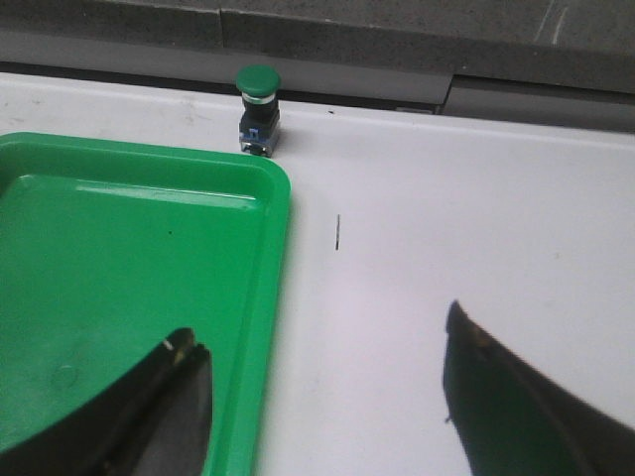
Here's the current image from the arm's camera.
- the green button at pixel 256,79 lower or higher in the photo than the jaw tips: higher
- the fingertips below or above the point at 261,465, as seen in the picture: above
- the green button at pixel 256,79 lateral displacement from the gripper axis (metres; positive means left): 0.055
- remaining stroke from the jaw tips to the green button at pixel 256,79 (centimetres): 33.6
